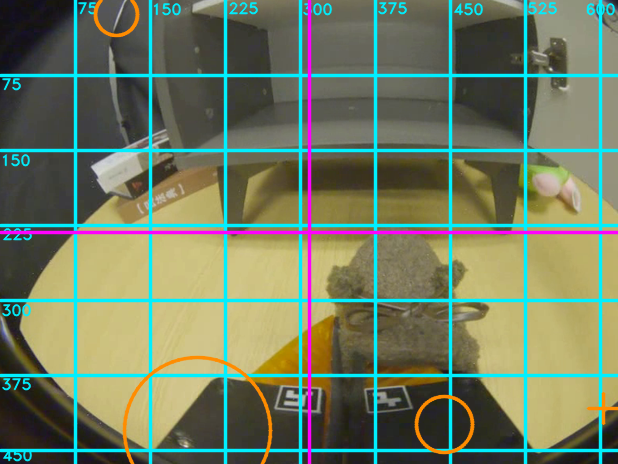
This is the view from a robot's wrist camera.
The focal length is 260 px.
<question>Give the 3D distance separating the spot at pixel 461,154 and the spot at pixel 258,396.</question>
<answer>183 mm</answer>
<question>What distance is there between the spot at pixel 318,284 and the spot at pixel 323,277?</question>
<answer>9 mm</answer>
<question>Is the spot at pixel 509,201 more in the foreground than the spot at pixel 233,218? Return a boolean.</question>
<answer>true</answer>
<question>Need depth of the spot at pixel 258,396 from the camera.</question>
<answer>69 mm</answer>
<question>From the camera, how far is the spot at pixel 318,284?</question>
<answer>205 mm</answer>
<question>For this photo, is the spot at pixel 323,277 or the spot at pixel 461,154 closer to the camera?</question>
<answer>the spot at pixel 461,154</answer>
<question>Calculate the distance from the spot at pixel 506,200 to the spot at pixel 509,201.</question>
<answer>4 mm</answer>
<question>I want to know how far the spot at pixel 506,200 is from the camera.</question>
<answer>192 mm</answer>
